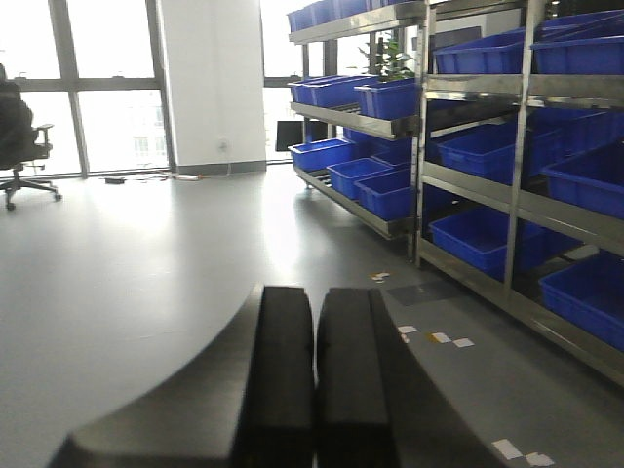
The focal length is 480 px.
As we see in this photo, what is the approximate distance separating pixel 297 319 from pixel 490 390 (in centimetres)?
170.3

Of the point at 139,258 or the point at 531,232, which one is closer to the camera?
the point at 531,232

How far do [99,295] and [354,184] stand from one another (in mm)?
1445

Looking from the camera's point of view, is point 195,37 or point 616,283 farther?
point 195,37

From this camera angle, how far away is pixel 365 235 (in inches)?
116.59

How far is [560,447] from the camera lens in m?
1.348

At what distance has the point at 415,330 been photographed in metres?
1.931

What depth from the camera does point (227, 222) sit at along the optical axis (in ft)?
10.773

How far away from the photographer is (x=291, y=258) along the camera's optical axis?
265.4cm

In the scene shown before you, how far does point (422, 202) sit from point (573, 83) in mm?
985

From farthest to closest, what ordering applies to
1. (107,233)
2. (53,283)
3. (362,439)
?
(107,233) → (53,283) → (362,439)

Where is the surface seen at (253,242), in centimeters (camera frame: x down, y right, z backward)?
(18.4, -28.9, -292.2)

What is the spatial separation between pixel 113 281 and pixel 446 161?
5.651ft

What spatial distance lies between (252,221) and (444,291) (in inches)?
58.50

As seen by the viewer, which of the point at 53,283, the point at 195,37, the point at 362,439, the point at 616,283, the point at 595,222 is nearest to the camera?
the point at 362,439

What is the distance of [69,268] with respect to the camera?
8.598 feet

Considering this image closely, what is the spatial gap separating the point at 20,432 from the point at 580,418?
1.676 m

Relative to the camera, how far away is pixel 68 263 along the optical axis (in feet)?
8.848

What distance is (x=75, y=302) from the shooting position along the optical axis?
2.248 m

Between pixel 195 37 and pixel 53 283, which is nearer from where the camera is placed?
pixel 53 283

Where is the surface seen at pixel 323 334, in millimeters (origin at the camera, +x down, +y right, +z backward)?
(24, 4, -94)

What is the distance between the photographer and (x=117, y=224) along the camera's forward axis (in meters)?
3.301

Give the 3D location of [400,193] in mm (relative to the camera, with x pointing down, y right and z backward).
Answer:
(-97, 519, -2495)
